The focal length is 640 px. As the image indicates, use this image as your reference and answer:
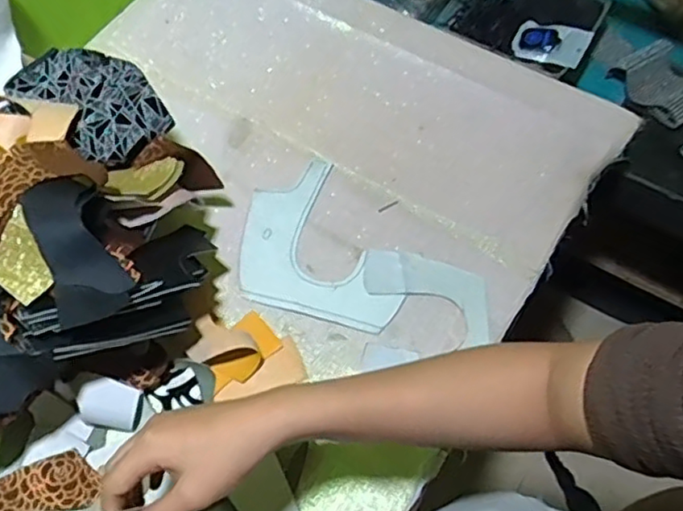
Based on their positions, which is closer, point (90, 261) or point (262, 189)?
point (90, 261)

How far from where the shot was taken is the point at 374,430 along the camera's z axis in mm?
408

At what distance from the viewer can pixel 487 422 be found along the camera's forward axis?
408mm

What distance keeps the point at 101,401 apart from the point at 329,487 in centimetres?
21.2

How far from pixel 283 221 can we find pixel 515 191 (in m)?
0.26

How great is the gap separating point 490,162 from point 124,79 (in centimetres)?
39.8

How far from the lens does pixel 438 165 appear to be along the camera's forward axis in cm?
72.9

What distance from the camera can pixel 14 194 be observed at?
19.09 inches

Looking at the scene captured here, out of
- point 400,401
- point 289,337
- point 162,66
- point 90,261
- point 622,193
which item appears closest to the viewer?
point 400,401

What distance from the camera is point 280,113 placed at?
0.75 meters

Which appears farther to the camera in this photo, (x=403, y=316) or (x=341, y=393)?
(x=403, y=316)

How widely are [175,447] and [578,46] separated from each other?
0.74 metres

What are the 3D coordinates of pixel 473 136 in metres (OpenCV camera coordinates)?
(0.150, -0.136, 0.739)

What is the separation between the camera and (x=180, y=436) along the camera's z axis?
0.39 m

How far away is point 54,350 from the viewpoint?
477 mm

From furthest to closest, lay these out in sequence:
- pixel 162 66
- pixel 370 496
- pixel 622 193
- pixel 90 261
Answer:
pixel 622 193
pixel 162 66
pixel 370 496
pixel 90 261

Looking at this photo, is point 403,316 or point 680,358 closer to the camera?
point 680,358

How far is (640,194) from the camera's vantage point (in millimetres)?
849

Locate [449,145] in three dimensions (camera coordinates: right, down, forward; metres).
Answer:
(0.122, -0.125, 0.738)

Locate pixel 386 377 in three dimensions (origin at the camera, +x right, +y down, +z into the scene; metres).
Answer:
(0.029, 0.079, 0.421)

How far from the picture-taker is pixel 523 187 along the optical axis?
71.7 centimetres

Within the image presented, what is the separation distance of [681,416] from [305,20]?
64.9cm

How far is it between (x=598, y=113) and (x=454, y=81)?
0.16m
